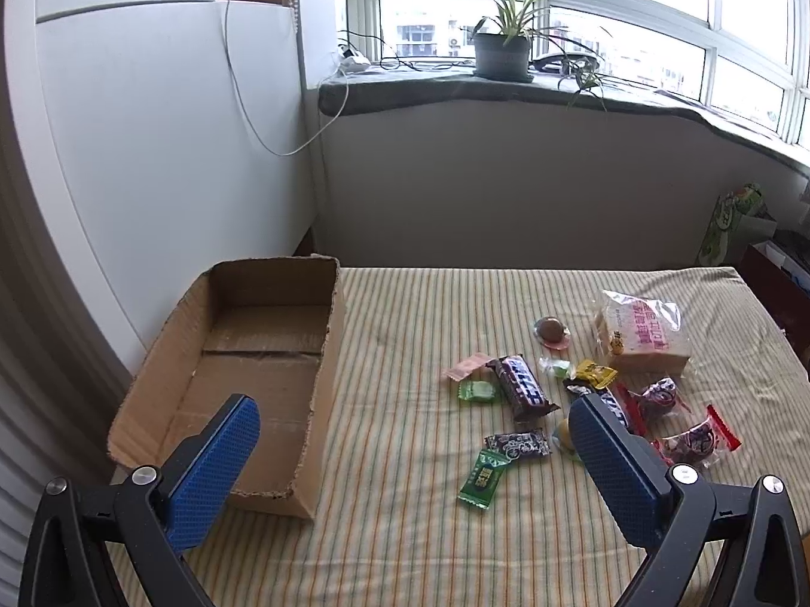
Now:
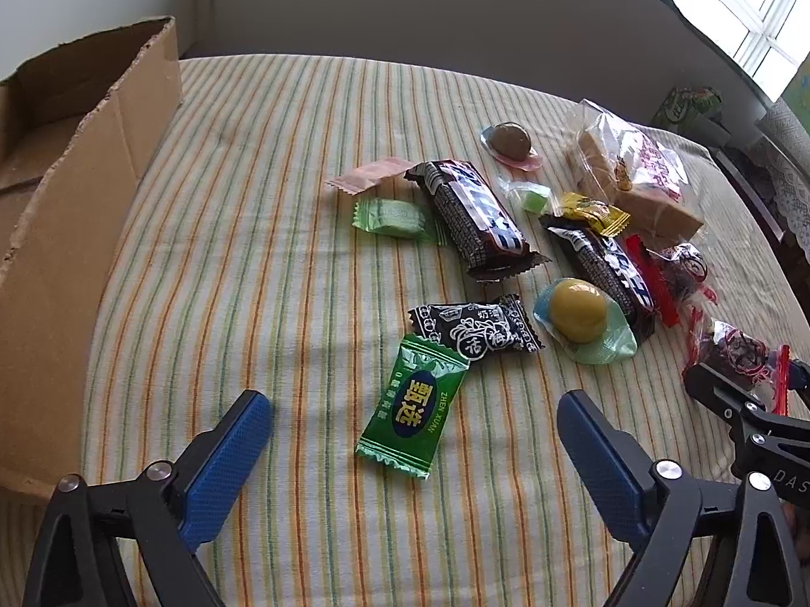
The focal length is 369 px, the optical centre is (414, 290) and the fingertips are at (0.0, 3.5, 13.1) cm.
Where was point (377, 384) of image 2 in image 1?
[468, 470]
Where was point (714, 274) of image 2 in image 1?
[707, 389]
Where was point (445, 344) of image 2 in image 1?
[500, 452]
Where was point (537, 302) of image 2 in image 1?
[555, 430]
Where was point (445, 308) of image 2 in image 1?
[502, 436]
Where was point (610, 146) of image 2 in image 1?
[611, 324]
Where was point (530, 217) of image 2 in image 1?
[558, 381]
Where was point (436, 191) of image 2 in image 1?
[501, 375]
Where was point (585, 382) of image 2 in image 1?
[576, 470]
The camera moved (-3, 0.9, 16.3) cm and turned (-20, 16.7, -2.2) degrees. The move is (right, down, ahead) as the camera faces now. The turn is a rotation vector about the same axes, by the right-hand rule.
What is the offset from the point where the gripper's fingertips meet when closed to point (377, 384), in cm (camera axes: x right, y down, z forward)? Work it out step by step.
Same point in image 1: (468, 470)
Lens distortion: too large to triangulate
Depth by eye ≈ 12.3 cm
Right of the camera = (x - centre x) × depth / focal length = (377 - 414) × 12.3 / 369 = -1.2 cm
Down from the camera = (y - centre y) × depth / focal length = (384 - 290) × 12.3 / 369 = 3.1 cm
From the fingertips = (right, down, depth) - fingertips = (-1.2, 3.1, 12.3) - (0.0, 3.5, 13.1) = (-1.2, -0.4, -0.8) cm
Between the fingers? yes
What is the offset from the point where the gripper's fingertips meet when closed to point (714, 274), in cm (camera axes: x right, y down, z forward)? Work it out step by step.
Same point in image 1: (707, 389)
Lens distortion: large, but it has little effect on this depth
With the camera's turn undone = (707, 389) rotated by (20, -16.7, 2.2) degrees = (554, 259)
Disparity in x = 554 - 714 = -160 px
Pixels from centre = 554 - 414 = 140 px
Depth = (focal length × move right - pixels from centre × move ahead) / disparity = (369 × (-3) - 140 × 16.3) / (-160) = (-1107 - 2282) / (-160) = -3389 / (-160) = 21.2 cm
Right of the camera ≈ 22.9 cm
Down from the camera ≈ -1.2 cm
From the fingertips = (right, down, depth) - fingertips = (22.9, -1.2, 21.2) - (0.0, 3.5, 13.1) = (22.9, -4.7, 8.1) cm
Between the fingers? no
